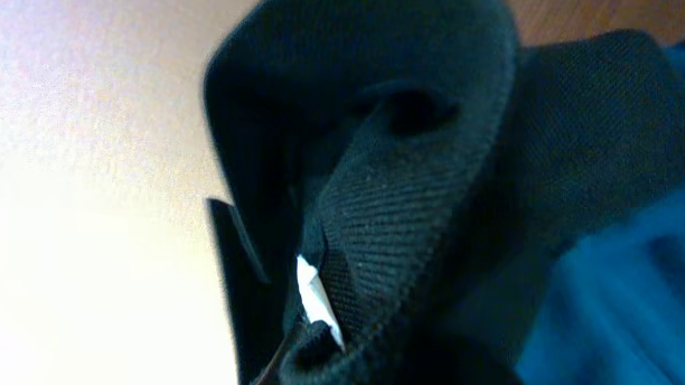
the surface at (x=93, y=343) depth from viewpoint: 13.6 inches
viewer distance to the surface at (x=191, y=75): 11.9 inches
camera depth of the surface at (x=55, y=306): 12.4 inches
